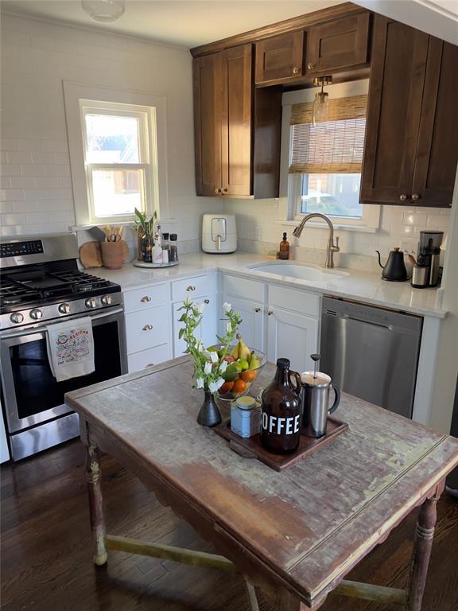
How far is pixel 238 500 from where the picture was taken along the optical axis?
1183 millimetres

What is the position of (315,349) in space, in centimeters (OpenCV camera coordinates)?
(56, 28, 297)

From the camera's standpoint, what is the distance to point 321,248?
353 centimetres

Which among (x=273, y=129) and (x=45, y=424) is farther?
(x=273, y=129)

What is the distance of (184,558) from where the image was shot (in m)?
1.79

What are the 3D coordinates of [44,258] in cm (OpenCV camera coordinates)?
(-125, -32, 313)

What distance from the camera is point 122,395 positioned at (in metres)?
1.72

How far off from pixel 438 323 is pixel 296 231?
1.30 metres

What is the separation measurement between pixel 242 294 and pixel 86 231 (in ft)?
4.07

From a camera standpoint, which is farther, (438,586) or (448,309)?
(448,309)

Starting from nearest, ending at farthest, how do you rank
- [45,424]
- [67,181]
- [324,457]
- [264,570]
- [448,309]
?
[264,570]
[324,457]
[448,309]
[45,424]
[67,181]

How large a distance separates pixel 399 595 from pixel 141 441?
1116 mm

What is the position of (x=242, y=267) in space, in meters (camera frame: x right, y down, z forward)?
(0.10, -0.28, 3.46)

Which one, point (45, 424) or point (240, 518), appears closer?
point (240, 518)

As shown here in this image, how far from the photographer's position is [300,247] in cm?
365

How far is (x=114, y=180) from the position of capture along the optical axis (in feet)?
11.7

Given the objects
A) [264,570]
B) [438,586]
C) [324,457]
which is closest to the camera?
[264,570]

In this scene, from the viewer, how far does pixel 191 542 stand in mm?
2049

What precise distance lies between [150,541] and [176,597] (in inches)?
12.4

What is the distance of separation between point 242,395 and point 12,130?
7.99ft

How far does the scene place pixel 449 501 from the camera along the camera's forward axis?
92.0 inches

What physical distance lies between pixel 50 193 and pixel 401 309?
240 centimetres

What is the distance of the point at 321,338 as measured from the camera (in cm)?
290
